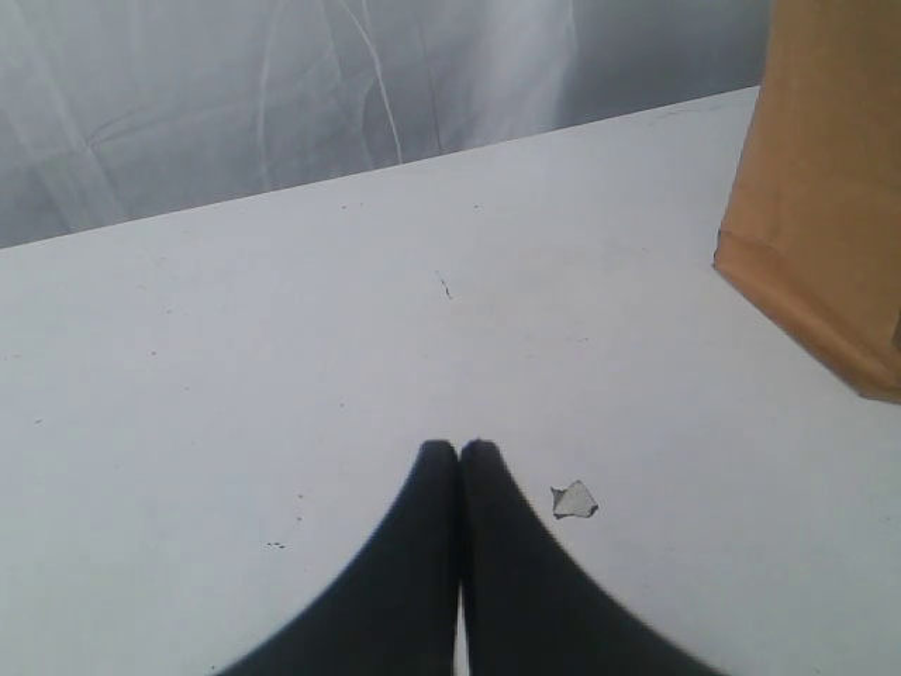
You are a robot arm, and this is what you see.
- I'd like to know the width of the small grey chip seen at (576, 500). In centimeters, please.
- Around 1.9 cm
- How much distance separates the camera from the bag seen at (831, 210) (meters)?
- Around 0.337 m
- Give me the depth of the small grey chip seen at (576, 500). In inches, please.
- Around 12.8 in
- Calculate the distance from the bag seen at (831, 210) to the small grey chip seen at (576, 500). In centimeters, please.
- Around 18.6 cm
